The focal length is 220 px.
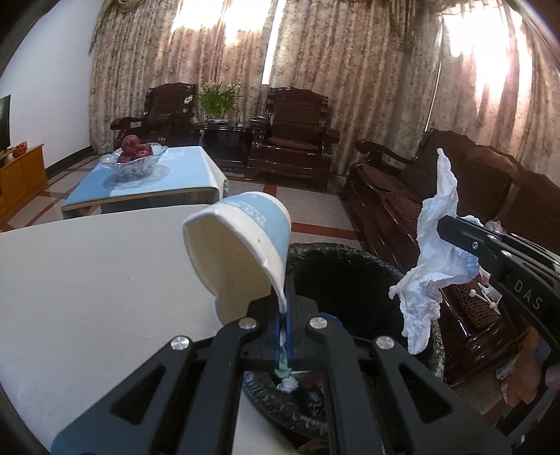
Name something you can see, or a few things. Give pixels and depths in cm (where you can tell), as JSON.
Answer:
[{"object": "white table", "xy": [88, 273]}, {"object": "black trash bin", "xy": [350, 273], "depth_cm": 37.6}]

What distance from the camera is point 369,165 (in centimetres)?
168.9

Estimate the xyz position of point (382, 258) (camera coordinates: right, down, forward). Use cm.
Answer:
(52.8, 14.8, 103.4)

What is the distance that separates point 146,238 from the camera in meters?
0.37

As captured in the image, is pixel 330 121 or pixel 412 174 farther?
pixel 330 121

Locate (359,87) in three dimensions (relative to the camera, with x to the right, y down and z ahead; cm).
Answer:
(95.6, -176.1, 210.9)

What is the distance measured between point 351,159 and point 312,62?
1.36 meters

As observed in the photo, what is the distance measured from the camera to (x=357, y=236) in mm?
1452

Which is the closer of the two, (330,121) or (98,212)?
(98,212)

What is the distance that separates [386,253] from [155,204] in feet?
3.38

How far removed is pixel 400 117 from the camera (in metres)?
2.19

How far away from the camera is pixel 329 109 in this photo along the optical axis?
228.5 cm

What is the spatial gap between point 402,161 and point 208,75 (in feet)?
7.89

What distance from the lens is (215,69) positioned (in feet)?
6.61

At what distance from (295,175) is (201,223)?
193.6 cm

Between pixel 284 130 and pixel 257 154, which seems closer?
pixel 257 154

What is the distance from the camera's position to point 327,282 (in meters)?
0.38

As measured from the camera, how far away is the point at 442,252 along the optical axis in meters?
0.11
